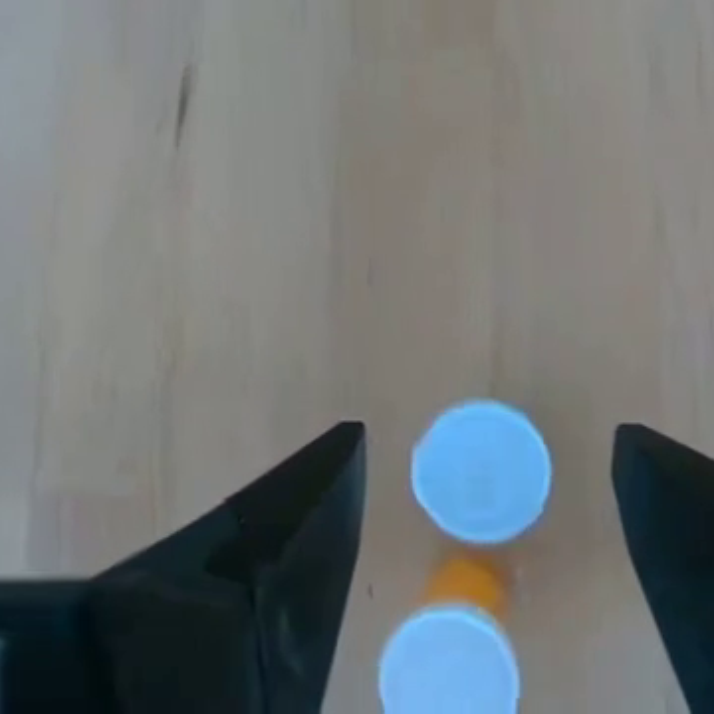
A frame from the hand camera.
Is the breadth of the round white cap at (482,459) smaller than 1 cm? nope
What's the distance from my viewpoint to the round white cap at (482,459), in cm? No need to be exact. approx. 12 cm
